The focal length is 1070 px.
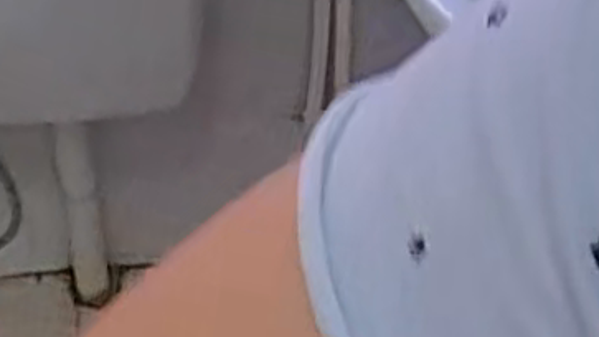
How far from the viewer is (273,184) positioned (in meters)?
0.246

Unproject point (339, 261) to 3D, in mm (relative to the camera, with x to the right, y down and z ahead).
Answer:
(7, 17, 194)

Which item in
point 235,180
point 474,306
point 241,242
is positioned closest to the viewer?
point 474,306

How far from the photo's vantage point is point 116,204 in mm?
1397

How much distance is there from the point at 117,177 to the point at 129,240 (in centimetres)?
14.9

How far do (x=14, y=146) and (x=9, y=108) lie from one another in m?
0.079

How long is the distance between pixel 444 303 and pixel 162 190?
1.216 m

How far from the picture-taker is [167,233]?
4.813 feet

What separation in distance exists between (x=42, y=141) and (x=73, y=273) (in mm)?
311

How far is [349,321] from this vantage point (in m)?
0.194

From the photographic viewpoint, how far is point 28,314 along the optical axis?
153.2 centimetres

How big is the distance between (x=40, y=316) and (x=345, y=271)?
141.4 cm

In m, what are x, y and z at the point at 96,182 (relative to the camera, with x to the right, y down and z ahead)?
(-0.259, 0.018, 1.351)

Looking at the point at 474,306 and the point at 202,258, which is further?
the point at 202,258

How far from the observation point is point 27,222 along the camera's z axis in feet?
4.593

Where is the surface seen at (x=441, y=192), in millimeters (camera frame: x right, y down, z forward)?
(24, 4, 188)

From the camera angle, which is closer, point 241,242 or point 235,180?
point 241,242

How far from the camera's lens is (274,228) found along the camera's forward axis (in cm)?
24.7

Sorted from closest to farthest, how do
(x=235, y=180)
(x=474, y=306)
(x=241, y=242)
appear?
(x=474, y=306) < (x=241, y=242) < (x=235, y=180)

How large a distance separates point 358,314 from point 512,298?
0.089ft

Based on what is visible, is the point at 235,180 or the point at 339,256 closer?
the point at 339,256

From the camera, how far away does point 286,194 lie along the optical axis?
0.245 m

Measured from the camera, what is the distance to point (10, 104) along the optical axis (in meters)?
1.182
